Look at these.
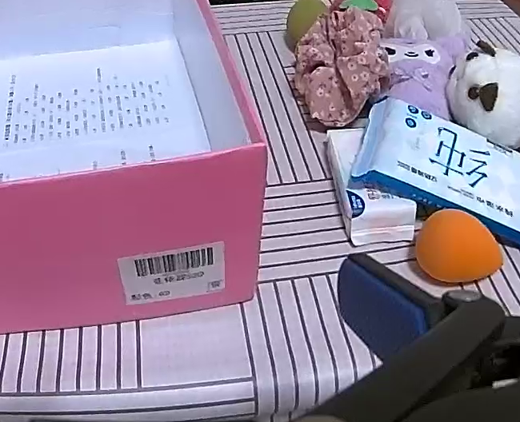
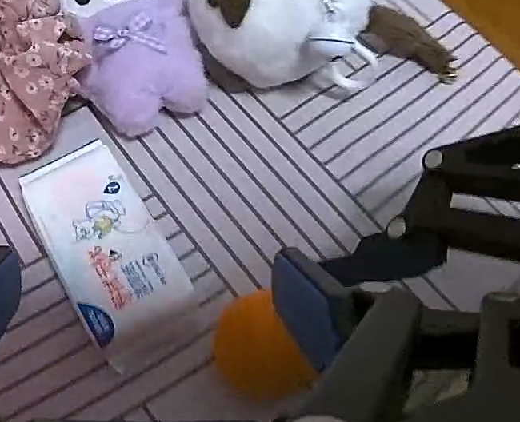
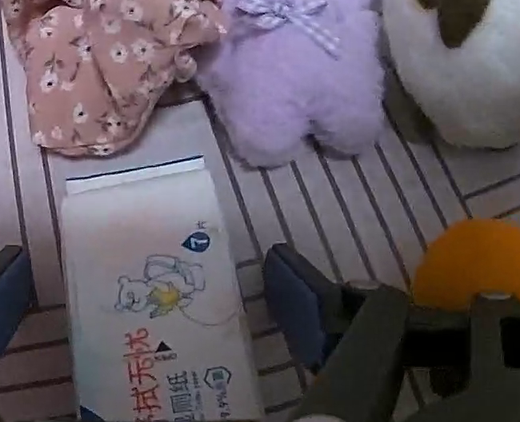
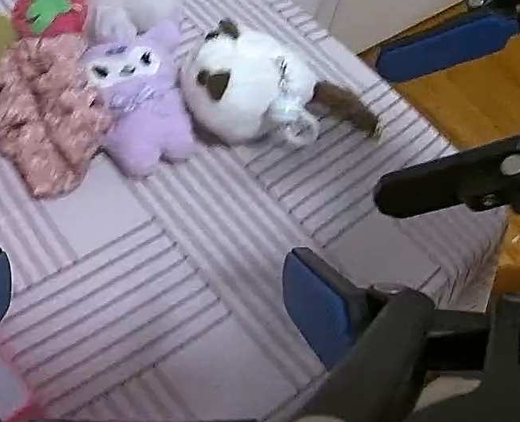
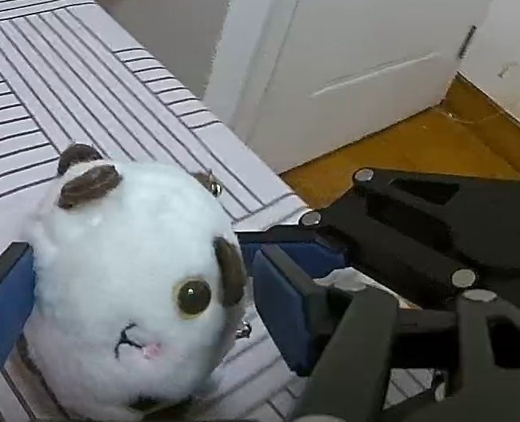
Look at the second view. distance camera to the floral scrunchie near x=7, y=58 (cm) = 21.7
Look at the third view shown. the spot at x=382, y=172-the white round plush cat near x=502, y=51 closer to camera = white round plush cat near x=502, y=51
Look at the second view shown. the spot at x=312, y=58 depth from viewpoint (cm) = 25.6
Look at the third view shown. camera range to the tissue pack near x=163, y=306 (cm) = 13.9
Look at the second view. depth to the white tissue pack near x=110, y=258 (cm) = 21.5
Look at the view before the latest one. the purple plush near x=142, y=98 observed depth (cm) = 35.5
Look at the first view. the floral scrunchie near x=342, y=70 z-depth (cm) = 39.0
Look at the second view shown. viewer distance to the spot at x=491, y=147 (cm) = 19.1
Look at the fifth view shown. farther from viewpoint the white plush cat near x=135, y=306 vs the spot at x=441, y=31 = spot at x=441, y=31
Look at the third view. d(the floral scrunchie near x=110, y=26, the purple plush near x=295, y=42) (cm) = 5.4
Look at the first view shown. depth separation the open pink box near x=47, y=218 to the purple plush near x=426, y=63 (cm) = 18.5
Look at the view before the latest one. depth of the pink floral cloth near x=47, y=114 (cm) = 32.3
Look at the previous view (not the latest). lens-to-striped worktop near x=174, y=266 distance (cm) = 33.7
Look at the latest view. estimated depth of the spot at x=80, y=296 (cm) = 14.1
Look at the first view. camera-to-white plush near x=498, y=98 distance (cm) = 36.0
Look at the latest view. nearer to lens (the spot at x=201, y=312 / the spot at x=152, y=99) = spot at x=201, y=312
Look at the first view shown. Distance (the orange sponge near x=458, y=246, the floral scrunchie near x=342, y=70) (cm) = 14.9
